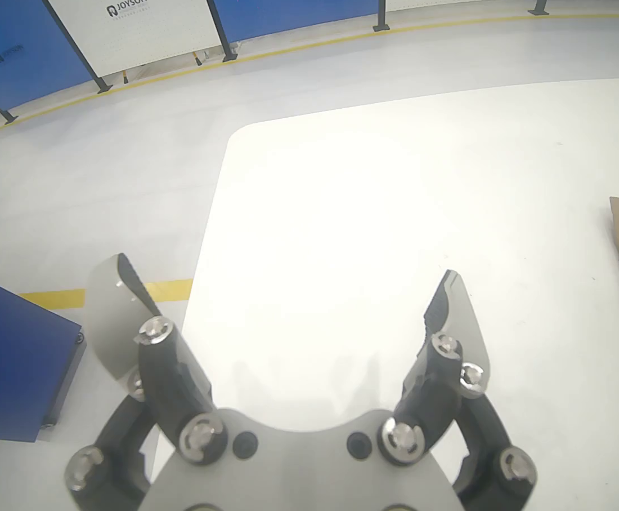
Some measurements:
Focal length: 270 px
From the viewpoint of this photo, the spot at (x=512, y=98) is 46cm away.
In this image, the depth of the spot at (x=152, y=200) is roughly 154cm.
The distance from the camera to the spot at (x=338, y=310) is 29cm.
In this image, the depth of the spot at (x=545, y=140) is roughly 39cm.
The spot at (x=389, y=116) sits 48cm from the camera.
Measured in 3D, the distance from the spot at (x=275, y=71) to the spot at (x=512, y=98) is 232cm.
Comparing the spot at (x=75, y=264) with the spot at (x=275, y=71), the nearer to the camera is the spot at (x=75, y=264).
